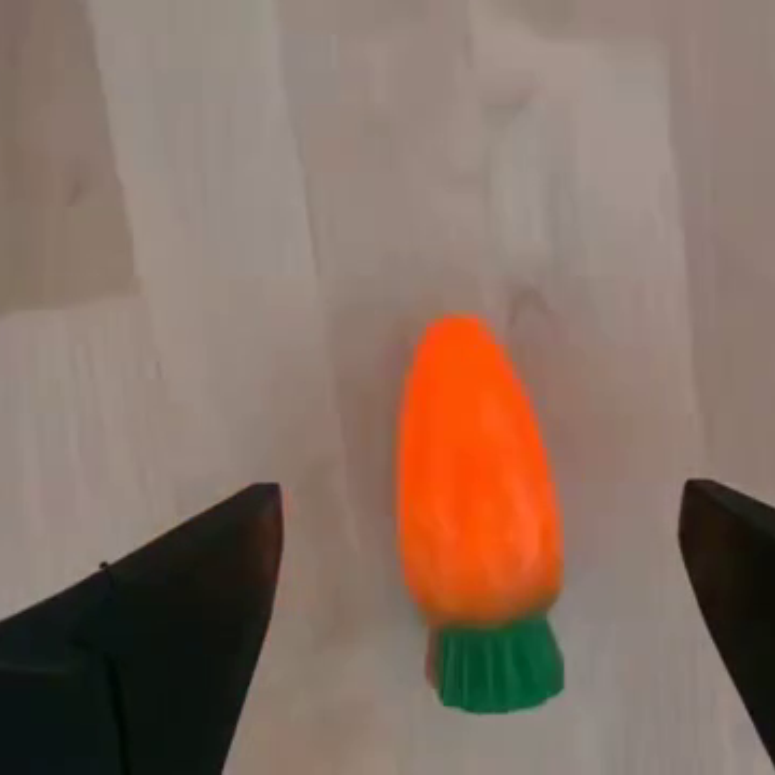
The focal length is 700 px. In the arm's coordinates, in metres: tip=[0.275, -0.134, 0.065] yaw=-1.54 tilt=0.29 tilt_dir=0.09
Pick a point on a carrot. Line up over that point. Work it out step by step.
Carrot: at (478, 502)
Going straight down, the gripper lands at: (461, 455)
Offset right in the image ≈ 0.004 m
Offset up in the image ≈ -0.011 m
Image right, in the arm's axes = (cos(yaw), sin(yaw)) = (cos(-1.54), sin(-1.54)) = (0.031, -1.000)
Image up, in the arm's axes = (-sin(yaw), cos(yaw)) = (1.000, 0.031)
Move = offset right * image right + offset up * image up = 0.004 * (0.031, -1.000) + (-0.011) * (1.000, 0.031) = (-0.011, -0.004) m
Goal = tip + move = (0.275, -0.134) + (-0.011, -0.004) = (0.264, -0.138) m
Distance to move = sqrt((-0.011)^2 + (-0.004)^2) = 0.012 m
Lined up already (within 0.02 m)? 0.012 < 0.02, so yes
